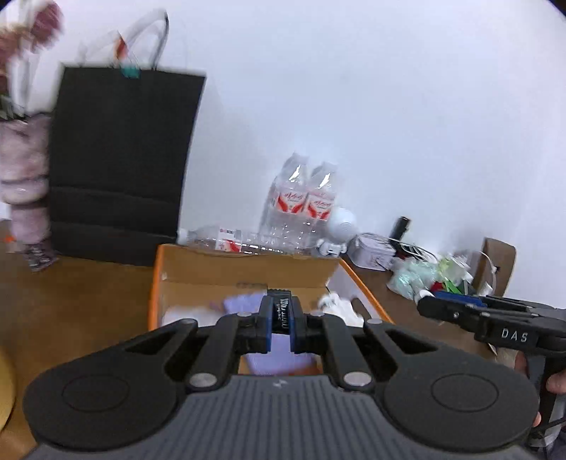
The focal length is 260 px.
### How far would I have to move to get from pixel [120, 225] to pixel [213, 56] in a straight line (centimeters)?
33.6 cm

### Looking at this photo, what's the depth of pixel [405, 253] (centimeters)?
70.2 cm

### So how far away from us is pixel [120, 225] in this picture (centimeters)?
37.6 cm

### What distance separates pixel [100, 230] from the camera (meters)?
0.367 m

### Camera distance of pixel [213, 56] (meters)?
0.381 m

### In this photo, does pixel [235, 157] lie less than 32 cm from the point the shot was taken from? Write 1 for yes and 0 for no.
0

